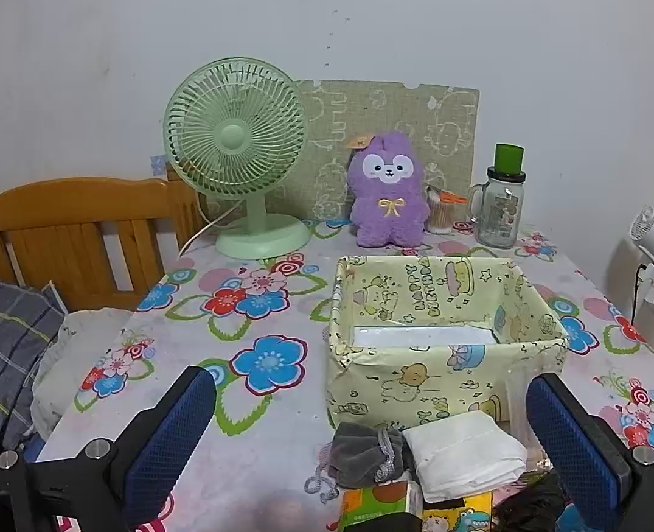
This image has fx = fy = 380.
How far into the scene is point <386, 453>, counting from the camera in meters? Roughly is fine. Estimated at 0.25 metres.
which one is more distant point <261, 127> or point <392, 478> Point <261, 127> is further.
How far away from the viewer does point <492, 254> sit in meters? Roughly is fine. 0.62 metres.
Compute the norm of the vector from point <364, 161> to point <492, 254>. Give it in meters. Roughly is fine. It comes to 0.28 metres.
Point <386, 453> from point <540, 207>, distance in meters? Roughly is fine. 0.71 metres
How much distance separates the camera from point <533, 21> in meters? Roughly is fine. About 0.56 metres from the camera.
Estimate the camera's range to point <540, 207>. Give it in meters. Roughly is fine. I'd say 0.74 metres.
